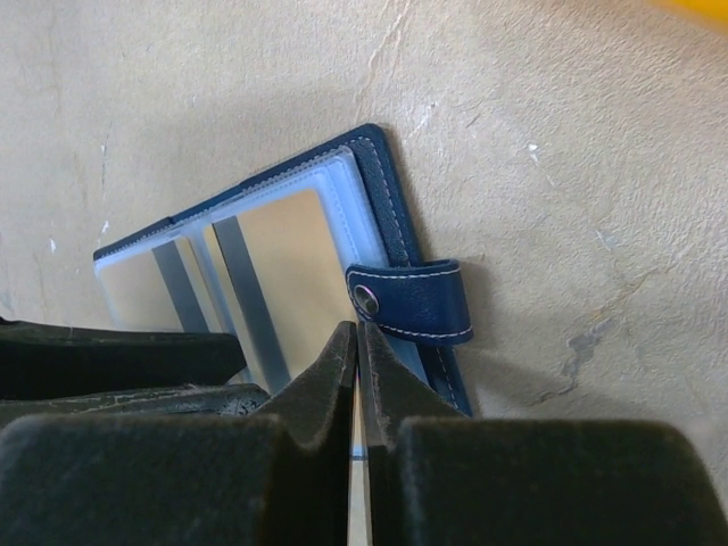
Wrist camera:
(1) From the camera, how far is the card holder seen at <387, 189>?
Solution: About 5.5 in.
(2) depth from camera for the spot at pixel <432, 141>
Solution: Somewhere near 5.3 in.
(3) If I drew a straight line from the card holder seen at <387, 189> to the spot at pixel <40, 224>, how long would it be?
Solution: Somewhere around 8.5 in.
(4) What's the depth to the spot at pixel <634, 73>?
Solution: Approximately 4.2 in.
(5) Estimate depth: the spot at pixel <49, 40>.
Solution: Approximately 8.5 in.
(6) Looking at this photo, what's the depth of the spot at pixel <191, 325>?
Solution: It's roughly 8.0 in from the lens.
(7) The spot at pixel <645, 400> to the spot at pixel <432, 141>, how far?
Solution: approx 3.4 in
